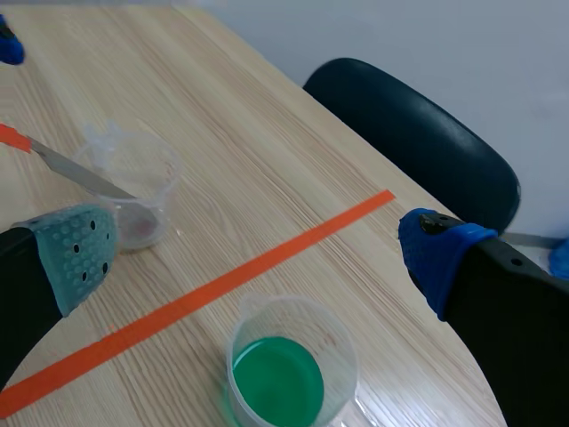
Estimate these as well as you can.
Prompt: The surface at x=488, y=61 or the surface at x=169, y=44: which one is farther away from the camera?
[A] the surface at x=169, y=44 [B] the surface at x=488, y=61
Response: B

Prompt: Estimate how far from the lens the surface at x=205, y=398 is.
[A] 85.5 cm [B] 28.2 cm [C] 40.8 cm [D] 59.0 cm
Response: B

Prompt: Looking at this photo, what's the depth of the surface at x=300, y=76?
[A] 471.2 cm [B] 276.5 cm [C] 162.3 cm [D] 95.2 cm
Response: D

Prompt: The surface at x=198, y=328 and the surface at x=463, y=61: which of them is farther from the lens?
[A] the surface at x=198, y=328 [B] the surface at x=463, y=61
Response: B

Prompt: What's the z-distance of the surface at x=286, y=67 from the camera?
[A] 59.5 cm [B] 226.4 cm [C] 92.9 cm [D] 145.0 cm
Response: C

